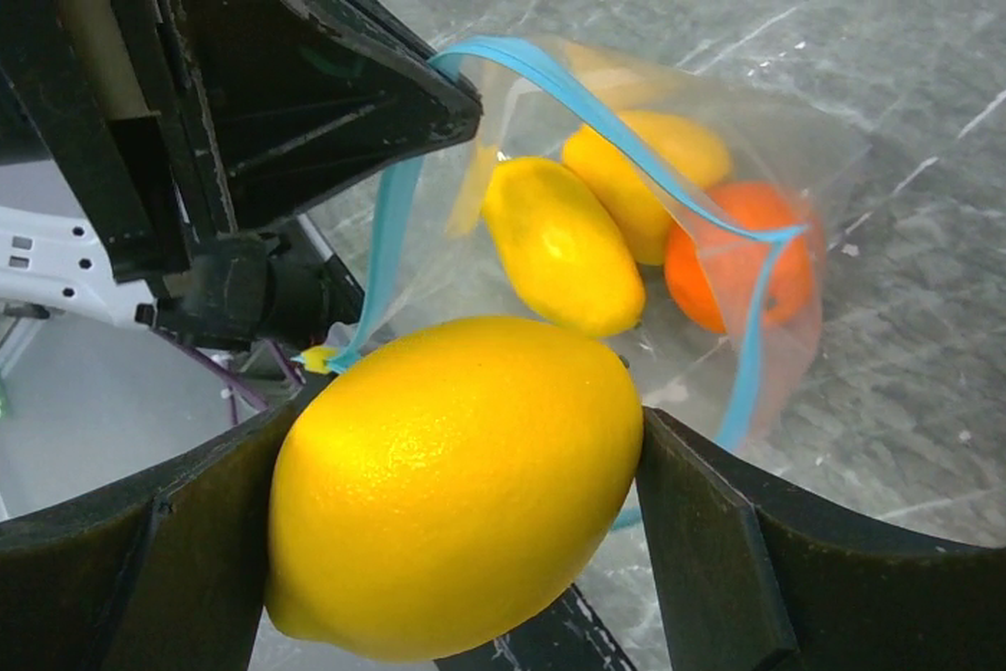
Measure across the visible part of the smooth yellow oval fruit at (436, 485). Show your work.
Real span ≈ 6.4 cm
Endpoints: (284, 447), (607, 528)
Apparent span = √((607 − 284)² + (528 − 447)²) = 333 px
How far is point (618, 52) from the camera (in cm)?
41.7
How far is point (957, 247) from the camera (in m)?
0.32
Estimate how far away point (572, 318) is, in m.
0.33
